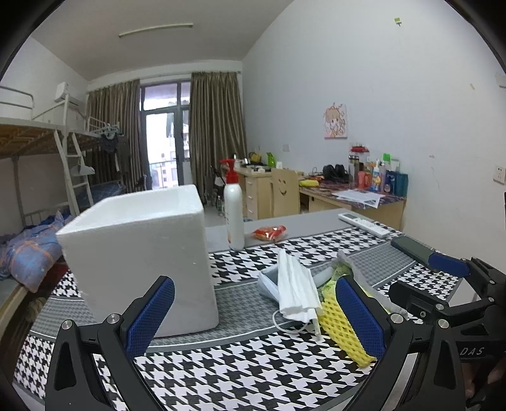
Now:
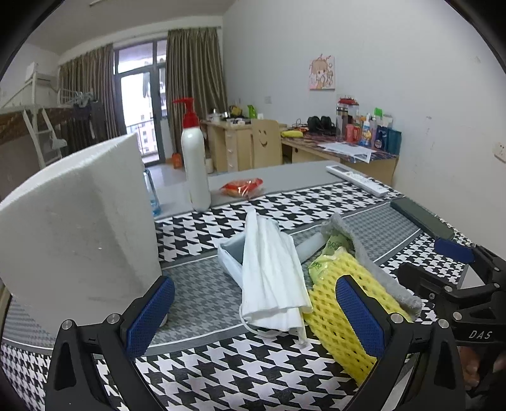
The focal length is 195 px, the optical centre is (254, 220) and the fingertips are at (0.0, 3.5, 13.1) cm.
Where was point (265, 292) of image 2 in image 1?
[294, 297]
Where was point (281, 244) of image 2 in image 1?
[303, 272]
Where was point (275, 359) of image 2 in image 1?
[298, 347]
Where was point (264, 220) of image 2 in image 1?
[290, 256]
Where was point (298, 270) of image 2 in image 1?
[314, 289]
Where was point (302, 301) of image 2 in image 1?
[317, 305]
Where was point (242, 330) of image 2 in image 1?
[275, 329]
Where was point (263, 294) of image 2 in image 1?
[292, 298]
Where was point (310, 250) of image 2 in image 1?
[323, 279]
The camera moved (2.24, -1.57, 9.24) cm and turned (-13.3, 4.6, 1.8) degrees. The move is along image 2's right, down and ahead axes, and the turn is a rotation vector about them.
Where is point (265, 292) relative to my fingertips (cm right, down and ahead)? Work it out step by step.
Match in image 1: (294, 297)
Lens distortion: too large to triangulate
Depth by eye ≈ 14.1 cm
Right of the camera ≈ 0.9 cm
Down from the camera ≈ 5.5 cm
Offset = (right, down, depth) - fingertips = (0.9, 5.5, 14.1) - (0.0, 3.5, 13.1) = (0.9, 2.0, 1.0) cm
Between the fingers? no
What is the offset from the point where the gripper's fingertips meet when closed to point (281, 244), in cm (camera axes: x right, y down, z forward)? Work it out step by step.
Match in image 1: (303, 272)
Lens distortion: too large to triangulate
Depth by eye ≈ 20.2 cm
Right of the camera ≈ 2.9 cm
Down from the camera ≈ 2.6 cm
Offset = (right, down, depth) - fingertips = (2.9, 2.6, 20.2) - (0.0, 3.5, 13.1) = (2.9, -0.9, 7.1) cm
Between the fingers? no
